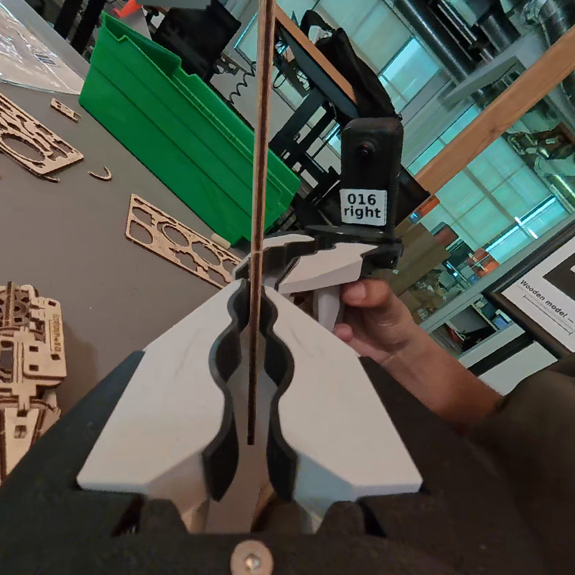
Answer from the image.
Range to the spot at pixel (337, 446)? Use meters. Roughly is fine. 0.07 metres
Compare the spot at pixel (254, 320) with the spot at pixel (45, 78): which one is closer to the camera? the spot at pixel (254, 320)
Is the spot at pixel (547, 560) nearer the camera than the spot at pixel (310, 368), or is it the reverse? the spot at pixel (310, 368)
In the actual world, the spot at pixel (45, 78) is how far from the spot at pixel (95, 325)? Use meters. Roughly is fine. 0.38 metres
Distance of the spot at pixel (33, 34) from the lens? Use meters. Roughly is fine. 0.51 metres
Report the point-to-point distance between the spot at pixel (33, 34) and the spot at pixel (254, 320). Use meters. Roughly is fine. 0.63 metres
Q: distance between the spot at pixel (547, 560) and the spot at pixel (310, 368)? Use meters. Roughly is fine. 0.19 metres
